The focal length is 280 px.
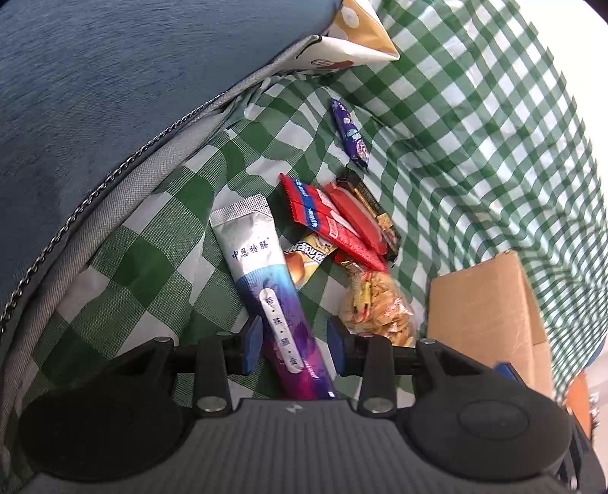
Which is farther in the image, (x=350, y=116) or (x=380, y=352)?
(x=350, y=116)

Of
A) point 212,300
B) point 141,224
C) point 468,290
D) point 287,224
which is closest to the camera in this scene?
point 141,224

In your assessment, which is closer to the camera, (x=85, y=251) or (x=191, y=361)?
(x=191, y=361)

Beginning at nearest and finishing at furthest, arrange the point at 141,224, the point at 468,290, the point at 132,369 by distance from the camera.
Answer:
1. the point at 132,369
2. the point at 141,224
3. the point at 468,290

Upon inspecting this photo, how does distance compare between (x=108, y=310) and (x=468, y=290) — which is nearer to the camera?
(x=108, y=310)

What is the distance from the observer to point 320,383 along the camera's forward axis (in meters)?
0.162

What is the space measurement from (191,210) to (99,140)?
0.241 feet

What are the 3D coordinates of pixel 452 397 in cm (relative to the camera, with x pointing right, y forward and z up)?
(3.9, 5.6, -3.6)

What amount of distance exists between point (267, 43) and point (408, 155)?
1.146ft

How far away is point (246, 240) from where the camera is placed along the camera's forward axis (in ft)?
0.578

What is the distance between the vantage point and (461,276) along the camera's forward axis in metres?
0.319

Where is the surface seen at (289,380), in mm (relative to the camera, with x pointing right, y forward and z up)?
(-4, 162, -78)

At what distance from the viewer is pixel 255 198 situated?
0.188 meters

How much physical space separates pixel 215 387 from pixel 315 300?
158 mm

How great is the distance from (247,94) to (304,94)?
10.9 cm

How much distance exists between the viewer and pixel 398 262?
0.323 metres

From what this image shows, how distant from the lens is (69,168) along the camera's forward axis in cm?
7.2

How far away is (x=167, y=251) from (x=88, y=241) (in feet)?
0.141

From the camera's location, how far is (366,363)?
0.262 ft

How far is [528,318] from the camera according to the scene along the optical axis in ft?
0.672

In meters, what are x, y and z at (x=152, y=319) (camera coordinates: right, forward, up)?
(-0.068, 0.120, -0.031)

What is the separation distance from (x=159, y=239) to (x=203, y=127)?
0.104 meters

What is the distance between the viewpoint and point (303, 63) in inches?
12.20
